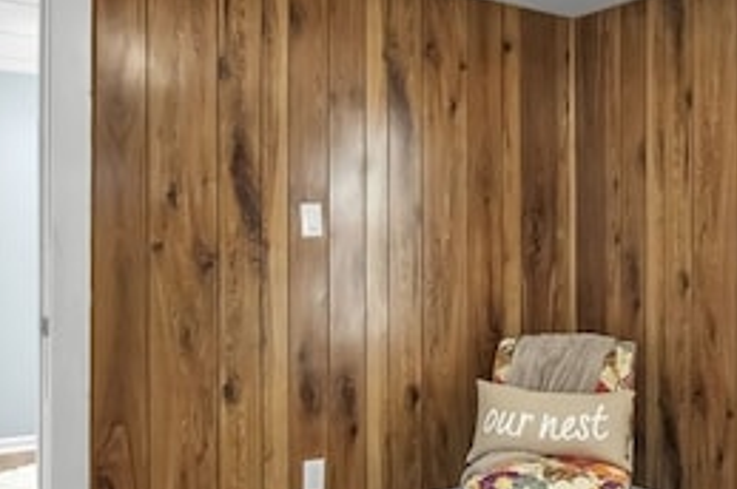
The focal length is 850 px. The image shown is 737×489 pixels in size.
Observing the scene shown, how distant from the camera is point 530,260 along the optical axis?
3.99 meters

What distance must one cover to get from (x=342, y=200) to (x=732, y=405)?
1.79 meters

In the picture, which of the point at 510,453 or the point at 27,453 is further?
the point at 27,453

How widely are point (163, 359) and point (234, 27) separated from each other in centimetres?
125

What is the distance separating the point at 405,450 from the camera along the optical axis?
3.64m

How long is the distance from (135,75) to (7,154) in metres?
3.17

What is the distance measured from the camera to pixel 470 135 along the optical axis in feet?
12.6

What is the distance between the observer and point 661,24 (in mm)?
3599

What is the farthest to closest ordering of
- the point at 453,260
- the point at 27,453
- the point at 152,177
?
the point at 27,453 > the point at 453,260 > the point at 152,177

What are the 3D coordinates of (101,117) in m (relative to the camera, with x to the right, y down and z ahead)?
(-0.86, -0.42, 3.14)

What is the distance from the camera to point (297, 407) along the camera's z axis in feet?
11.3

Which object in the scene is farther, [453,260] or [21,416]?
[21,416]

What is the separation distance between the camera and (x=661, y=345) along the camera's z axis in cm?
358

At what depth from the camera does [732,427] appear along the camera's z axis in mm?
3213

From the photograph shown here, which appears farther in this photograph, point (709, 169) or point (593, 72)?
point (593, 72)

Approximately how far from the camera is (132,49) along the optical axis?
3192 mm

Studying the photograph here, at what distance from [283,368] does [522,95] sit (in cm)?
168

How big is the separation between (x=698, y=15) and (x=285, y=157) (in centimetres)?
179

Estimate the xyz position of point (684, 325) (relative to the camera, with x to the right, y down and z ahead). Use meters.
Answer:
(1.36, 0.35, 3.46)

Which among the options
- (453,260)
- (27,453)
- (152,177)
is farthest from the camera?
(27,453)

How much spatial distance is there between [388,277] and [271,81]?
91 cm

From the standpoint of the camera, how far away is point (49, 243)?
3049 millimetres

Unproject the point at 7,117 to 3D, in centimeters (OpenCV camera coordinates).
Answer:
(-220, -79, 601)
